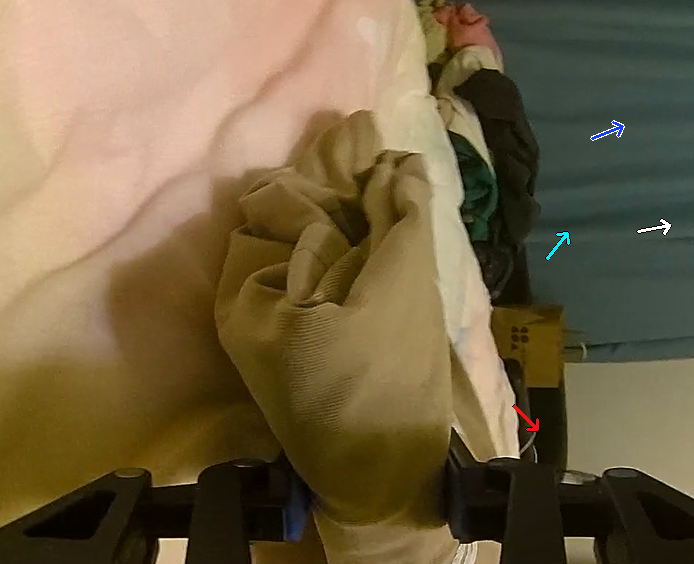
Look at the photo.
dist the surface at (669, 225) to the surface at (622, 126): 0.41 meters
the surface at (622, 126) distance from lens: 1.47 meters
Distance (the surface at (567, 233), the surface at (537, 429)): 0.71 meters
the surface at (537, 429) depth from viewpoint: 1.79 meters
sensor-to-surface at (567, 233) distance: 1.72 meters
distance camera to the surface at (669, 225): 1.60 meters
